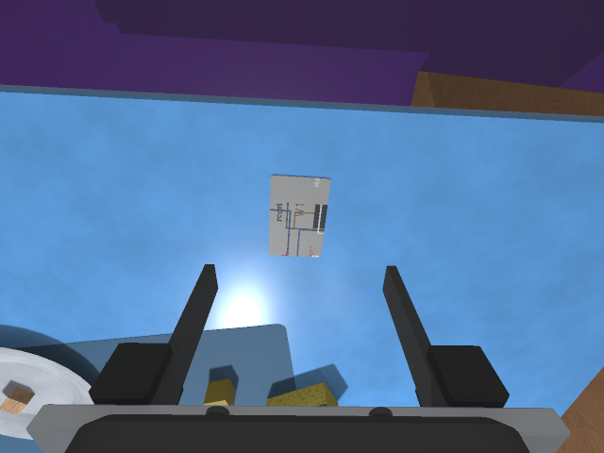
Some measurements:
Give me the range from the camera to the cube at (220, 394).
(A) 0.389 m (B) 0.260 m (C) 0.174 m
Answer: A
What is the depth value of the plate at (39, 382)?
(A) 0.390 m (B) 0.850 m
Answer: A
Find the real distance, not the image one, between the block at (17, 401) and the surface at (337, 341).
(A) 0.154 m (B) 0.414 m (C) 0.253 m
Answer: B
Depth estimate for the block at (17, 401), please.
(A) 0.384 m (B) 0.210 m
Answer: A
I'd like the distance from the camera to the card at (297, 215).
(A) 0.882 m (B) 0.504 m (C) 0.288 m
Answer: C
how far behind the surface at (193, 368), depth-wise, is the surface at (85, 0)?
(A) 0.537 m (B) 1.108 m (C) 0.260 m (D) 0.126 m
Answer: A
